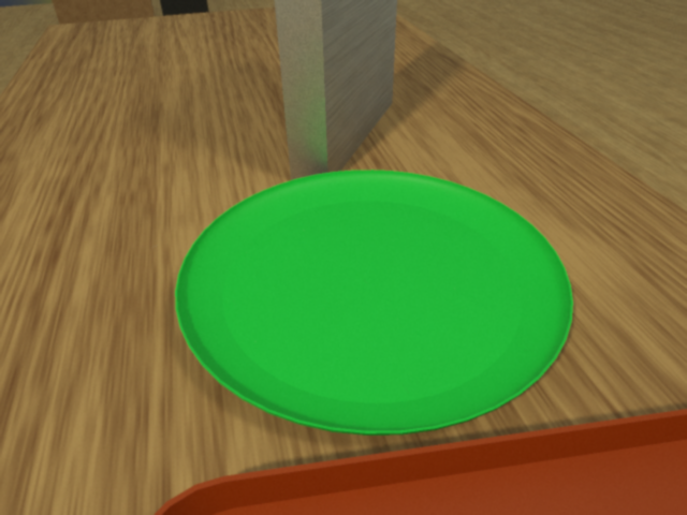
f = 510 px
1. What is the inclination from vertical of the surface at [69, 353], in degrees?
about 90°
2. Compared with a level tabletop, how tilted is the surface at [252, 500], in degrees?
about 88°
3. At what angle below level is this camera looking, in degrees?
about 39°
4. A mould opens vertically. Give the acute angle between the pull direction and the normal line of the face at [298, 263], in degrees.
about 0°
